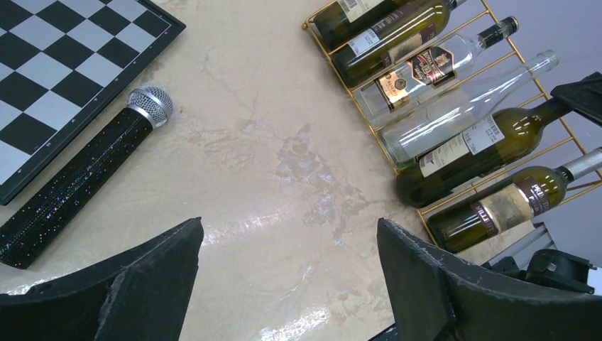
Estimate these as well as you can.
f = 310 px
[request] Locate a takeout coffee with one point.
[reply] This photo doesn't show any takeout coffee.
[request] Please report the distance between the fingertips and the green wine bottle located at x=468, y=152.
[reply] 0.430 m
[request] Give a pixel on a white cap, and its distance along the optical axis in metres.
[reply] I can't find the white cap in this picture.
